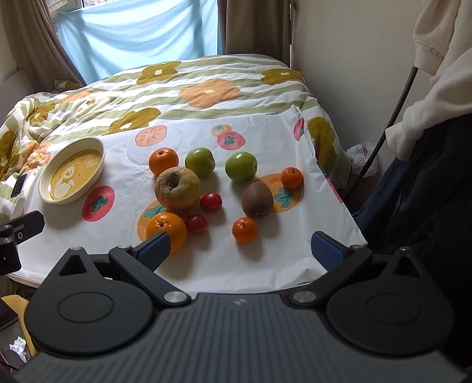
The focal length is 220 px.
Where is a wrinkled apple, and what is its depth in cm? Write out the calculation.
Pixel: (177, 188)
Opposite edges: (161, 172), (194, 205)
Size in pixels = sqrt((194 - 161)**2 + (205 - 172)**2) = 47 px
Real size ~ 7.1 cm
Distance = focal length * real size / size in pixels = 220 * 7.1 / 47 = 33.2 cm
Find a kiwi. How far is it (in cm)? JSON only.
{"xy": [257, 199], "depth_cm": 32.6}
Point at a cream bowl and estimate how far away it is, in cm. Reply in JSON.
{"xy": [71, 173], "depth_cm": 40.7}
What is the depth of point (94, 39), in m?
1.167
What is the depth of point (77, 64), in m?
1.258
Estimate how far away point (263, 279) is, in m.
0.277
